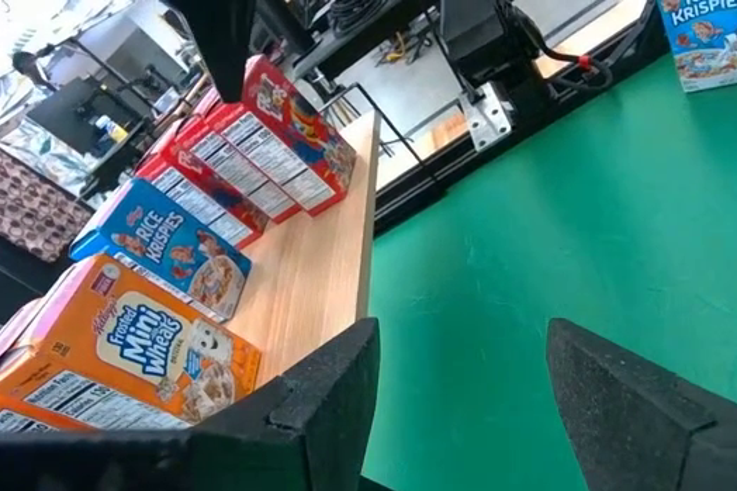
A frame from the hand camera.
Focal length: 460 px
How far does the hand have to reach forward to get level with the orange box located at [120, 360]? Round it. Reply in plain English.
10 centimeters in the pointing direction.
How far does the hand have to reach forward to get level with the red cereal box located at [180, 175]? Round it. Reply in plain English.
32 centimeters in the pointing direction.
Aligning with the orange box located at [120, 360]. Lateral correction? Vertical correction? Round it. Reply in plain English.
That's 17 centimeters left and 8 centimeters down.
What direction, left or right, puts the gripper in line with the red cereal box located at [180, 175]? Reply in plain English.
I'd say left.
